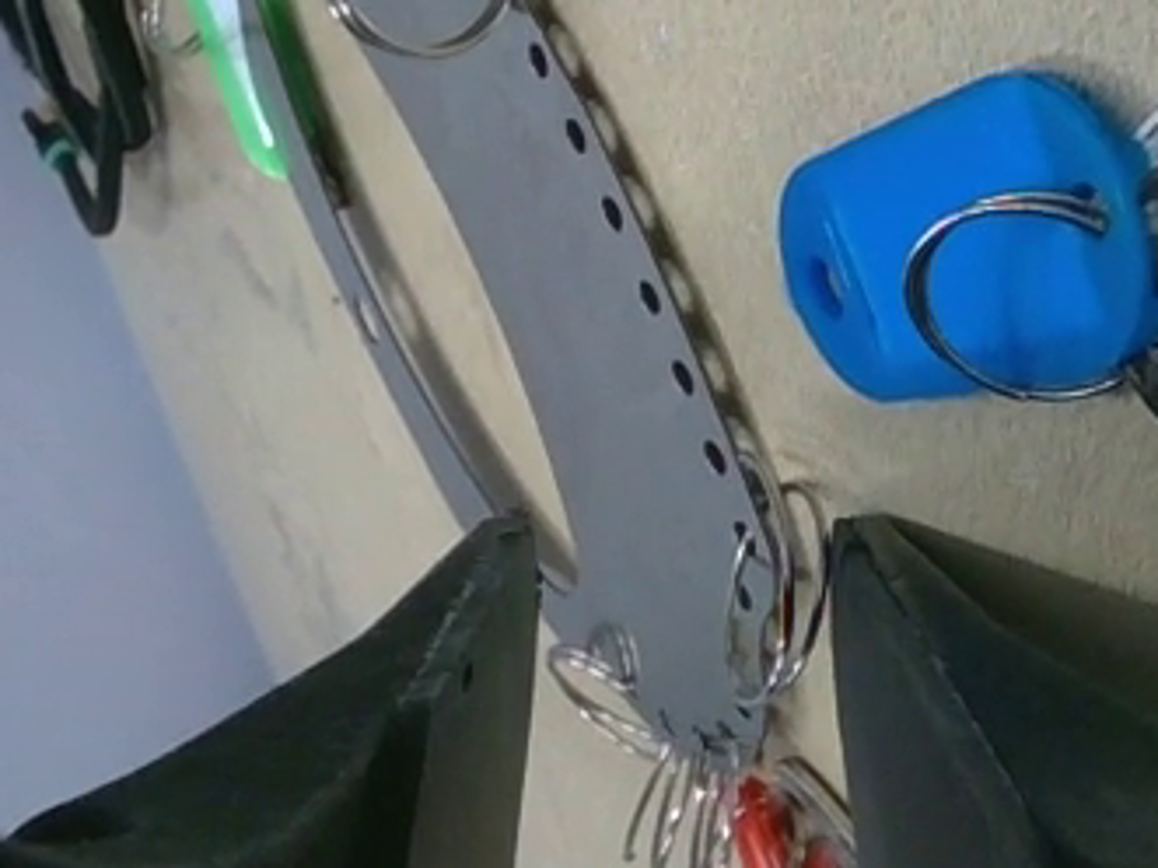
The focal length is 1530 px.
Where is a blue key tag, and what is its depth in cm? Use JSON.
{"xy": [960, 218], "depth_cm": 10.5}
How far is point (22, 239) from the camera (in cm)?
62.9
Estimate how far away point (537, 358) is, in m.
0.203
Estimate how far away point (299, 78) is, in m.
0.256
